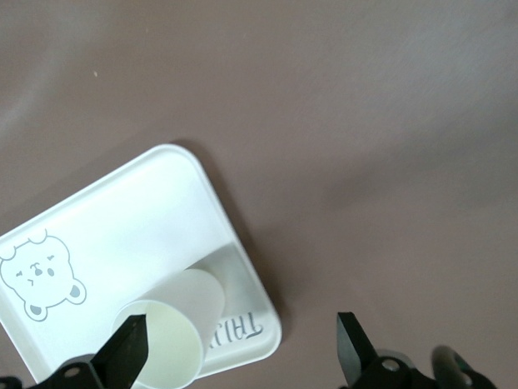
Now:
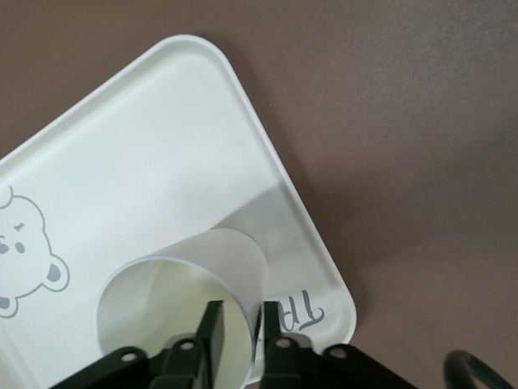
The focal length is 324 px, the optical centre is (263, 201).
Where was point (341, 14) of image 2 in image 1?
[274, 136]
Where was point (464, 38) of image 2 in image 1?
[350, 158]
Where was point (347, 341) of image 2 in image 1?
[276, 348]
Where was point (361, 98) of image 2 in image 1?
[286, 190]
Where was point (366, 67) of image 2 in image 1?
[289, 170]
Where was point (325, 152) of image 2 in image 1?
[263, 222]
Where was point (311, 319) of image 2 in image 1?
[254, 332]
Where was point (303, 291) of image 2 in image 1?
[249, 312]
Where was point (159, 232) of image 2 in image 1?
[151, 268]
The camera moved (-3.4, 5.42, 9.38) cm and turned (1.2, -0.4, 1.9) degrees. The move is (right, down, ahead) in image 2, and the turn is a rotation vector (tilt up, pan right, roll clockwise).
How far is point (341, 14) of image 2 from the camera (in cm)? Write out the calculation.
Same point in image 1: (274, 136)
Lens distortion: small
Without the rotation = (274, 136) rotated by (-1.2, 0.4, -1.9) degrees = (274, 143)
Disparity in y = 143 − 14 = 129 px
Pixels from centre = 143 − 201 = -58 px
Depth = (focal length × move down − pixels from centre × move ahead) ÷ disparity = (324 × 5.42 − (-58) × 9.38) ÷ 129 = (1756.08 − (-544.04)) ÷ 129 = 2300.12 ÷ 129 = 17.8 cm
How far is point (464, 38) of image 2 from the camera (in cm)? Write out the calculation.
Same point in image 1: (350, 158)
Lens distortion: small
Without the rotation = (350, 158) rotated by (-1.2, 0.4, -1.9) degrees = (351, 162)
Disparity in y = 162 − 38 = 124 px
Pixels from centre = 162 − 201 = -39 px
Depth = (focal length × move down − pixels from centre × move ahead) ÷ disparity = (324 × 5.42 − (-39) × 9.38) ÷ 124 = (1756.08 − (-365.82)) ÷ 124 = 2121.9 ÷ 124 = 17.1 cm
